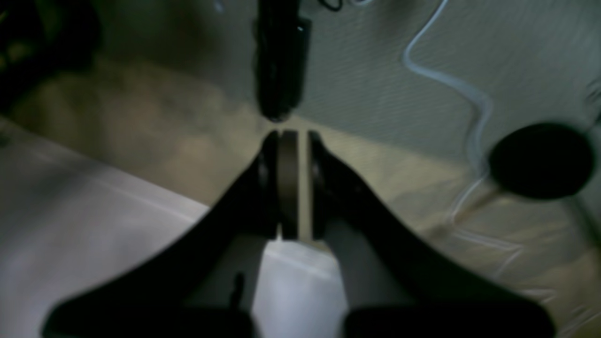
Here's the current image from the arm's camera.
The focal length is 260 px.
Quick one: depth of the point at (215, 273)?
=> Approximately 54 millimetres
